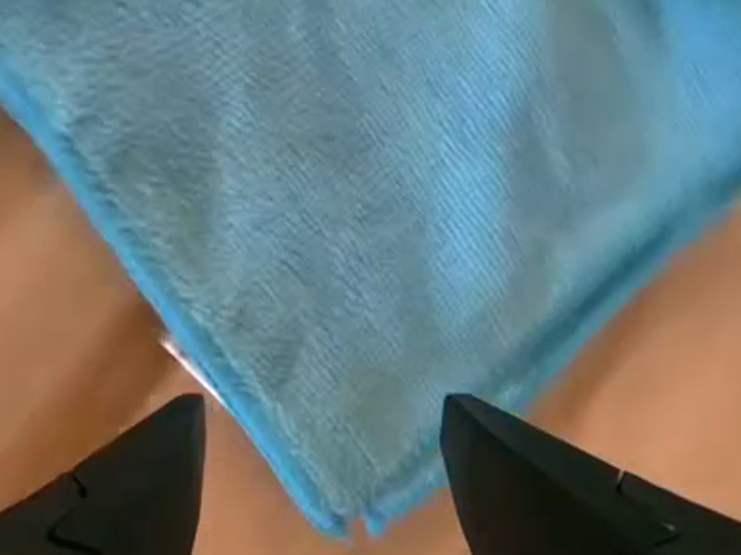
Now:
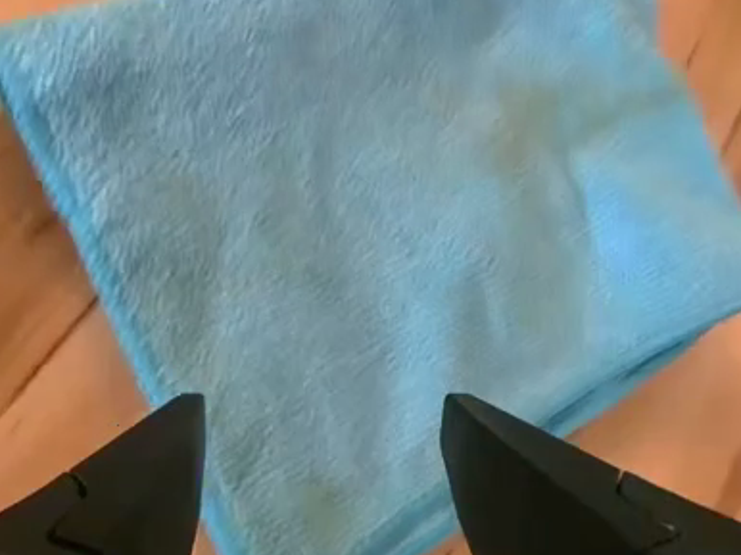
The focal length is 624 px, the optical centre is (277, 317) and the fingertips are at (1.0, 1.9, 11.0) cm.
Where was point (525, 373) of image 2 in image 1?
[590, 216]
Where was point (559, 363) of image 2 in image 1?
[630, 195]
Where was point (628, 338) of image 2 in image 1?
[717, 144]
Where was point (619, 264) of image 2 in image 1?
[701, 53]
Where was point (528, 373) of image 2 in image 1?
[594, 215]
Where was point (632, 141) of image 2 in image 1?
out of view
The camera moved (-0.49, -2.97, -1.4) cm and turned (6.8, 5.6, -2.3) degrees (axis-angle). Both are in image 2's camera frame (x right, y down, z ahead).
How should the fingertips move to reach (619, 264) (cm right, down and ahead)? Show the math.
Same point in image 1: (701, 53)
Lens distortion: small
Corrected for the turn = (701, 53) rotated by (-6.8, -5.6, 2.3) degrees = (611, 163)
Disparity in y = 163 - 264 = -101 px
Pixels from centre = 163 - 317 = -154 px
Depth = (focal length * move down - pixels from centre * move ahead) / disparity = (624 * (-2.97) - (-154) * (-1.4)) / (-101) = (-1853.28 - 215.6) / (-101) = -2068.88 / (-101) = 20.5 cm
Right of the camera = (x - centre x) * depth / focal length = (619 - 277) * 20.5 / 624 = 11.2 cm
Down from the camera = (y - centre y) * depth / focal length = (264 - 317) * 20.5 / 624 = -1.7 cm
Offset = (right, down, depth) - fingertips = (11.2, -1.7, 20.5) - (1.0, 1.9, 11.0) = (10.2, -3.6, 9.5) cm
Would closing now pinch that exact spot? no
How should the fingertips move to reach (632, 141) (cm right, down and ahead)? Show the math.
Same point in image 1: out of view, so can't triangulate
Depth by eye ≈ 20.8 cm
Right of the camera ≈ 12.0 cm
Down from the camera ≈ -5.9 cm
Offset = (right, down, depth) - fingertips = (12.0, -5.9, 20.8) - (1.0, 1.9, 11.0) = (11.0, -7.8, 9.8) cm
Would closing now pinch that exact spot? no
